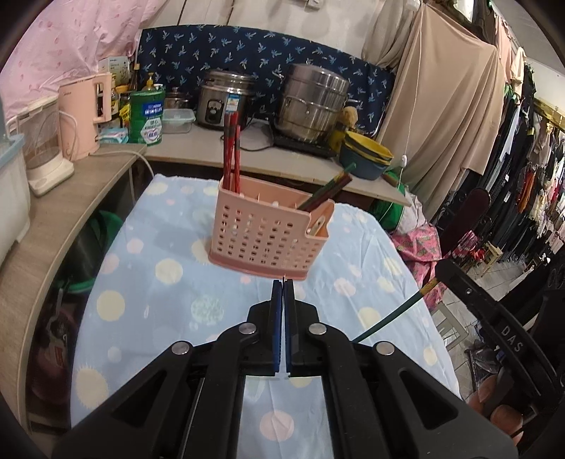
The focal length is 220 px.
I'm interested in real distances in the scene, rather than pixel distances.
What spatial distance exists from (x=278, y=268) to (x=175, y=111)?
2.615ft

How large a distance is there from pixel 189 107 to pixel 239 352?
1138 millimetres

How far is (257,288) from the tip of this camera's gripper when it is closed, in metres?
0.234

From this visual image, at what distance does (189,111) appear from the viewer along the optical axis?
0.767 metres

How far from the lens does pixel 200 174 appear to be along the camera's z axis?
63.7 centimetres

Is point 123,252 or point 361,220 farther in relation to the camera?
point 361,220

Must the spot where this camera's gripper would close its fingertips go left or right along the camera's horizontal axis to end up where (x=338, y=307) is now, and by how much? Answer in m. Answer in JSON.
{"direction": "right", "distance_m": 0.101}

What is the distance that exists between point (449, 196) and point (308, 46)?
1.218 m

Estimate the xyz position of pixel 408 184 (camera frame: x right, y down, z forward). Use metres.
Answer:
(0.859, -0.306, 1.289)

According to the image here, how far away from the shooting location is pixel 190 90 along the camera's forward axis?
91.7 cm

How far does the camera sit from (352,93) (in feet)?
3.253

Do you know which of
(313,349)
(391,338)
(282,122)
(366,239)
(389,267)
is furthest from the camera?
(282,122)

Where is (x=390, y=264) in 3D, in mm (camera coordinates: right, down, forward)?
(277, 91, 511)

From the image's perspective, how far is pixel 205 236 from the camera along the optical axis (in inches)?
15.71

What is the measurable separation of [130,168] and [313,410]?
762 millimetres

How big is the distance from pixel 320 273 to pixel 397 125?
106.8 centimetres

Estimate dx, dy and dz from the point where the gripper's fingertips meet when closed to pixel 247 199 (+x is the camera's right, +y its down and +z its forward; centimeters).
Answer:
(-4.8, -7.5, 15.4)

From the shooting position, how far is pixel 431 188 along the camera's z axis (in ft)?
3.770

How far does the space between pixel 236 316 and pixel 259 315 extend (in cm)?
23.7

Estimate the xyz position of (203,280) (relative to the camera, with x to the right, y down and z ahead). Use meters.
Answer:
(-0.129, 0.083, 0.330)

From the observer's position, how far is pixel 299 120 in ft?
2.536

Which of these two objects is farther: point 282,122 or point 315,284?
point 282,122

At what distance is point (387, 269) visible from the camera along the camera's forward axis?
0.491 m

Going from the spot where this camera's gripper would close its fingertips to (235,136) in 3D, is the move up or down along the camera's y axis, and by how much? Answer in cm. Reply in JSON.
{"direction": "up", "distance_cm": 17.6}

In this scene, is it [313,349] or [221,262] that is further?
[221,262]

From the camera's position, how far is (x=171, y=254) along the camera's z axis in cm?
34.0

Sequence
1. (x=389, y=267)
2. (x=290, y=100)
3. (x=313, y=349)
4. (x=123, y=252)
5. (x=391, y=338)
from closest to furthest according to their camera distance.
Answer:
1. (x=313, y=349)
2. (x=123, y=252)
3. (x=391, y=338)
4. (x=389, y=267)
5. (x=290, y=100)
